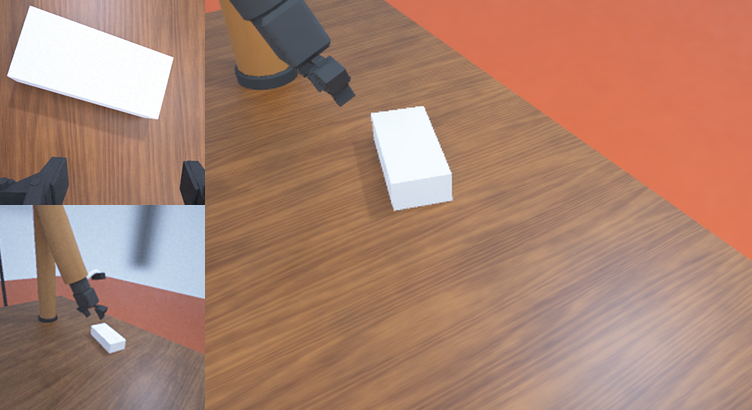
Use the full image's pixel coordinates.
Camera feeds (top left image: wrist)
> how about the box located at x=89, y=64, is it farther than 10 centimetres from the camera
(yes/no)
Yes.
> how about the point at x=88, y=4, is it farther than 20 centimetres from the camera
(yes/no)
Yes.
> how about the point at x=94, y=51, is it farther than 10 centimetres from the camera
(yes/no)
Yes.
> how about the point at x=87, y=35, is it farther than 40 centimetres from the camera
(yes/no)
No.
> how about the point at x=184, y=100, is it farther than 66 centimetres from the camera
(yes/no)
No.
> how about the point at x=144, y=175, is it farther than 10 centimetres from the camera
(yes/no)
Yes.
